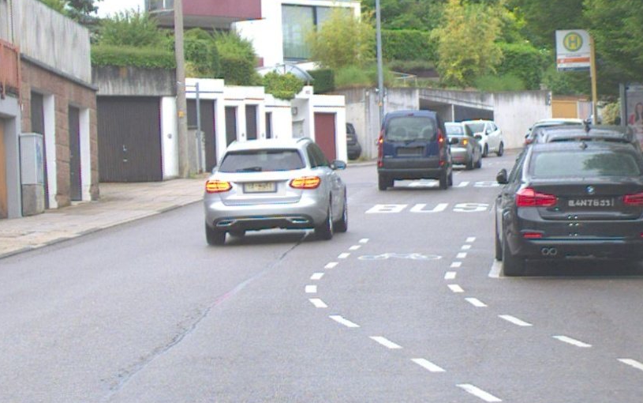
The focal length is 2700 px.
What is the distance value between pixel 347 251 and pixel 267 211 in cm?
251

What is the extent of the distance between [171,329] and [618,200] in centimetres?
700

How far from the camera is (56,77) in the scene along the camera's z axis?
53.0 m

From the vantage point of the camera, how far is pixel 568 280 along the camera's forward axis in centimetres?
2879

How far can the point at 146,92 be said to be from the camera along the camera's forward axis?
73.2 metres

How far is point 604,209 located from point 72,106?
2848 cm

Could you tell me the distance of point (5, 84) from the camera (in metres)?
48.3

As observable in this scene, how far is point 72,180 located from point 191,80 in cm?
1886

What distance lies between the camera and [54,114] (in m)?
52.8

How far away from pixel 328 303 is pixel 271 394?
25.0ft

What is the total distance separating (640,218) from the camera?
93.9 feet

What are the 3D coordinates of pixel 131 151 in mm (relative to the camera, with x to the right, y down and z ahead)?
(-5134, -1341, 73098)

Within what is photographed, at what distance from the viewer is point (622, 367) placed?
64.6ft

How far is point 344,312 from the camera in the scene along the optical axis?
24697 millimetres

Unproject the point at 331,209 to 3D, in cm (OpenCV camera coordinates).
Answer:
(14, 10, 3691)

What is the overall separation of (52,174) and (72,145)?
12.8ft

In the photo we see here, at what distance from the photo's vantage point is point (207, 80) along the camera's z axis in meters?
74.1

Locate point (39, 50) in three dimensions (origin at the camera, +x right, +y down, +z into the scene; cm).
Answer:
(-540, -287, 5175)
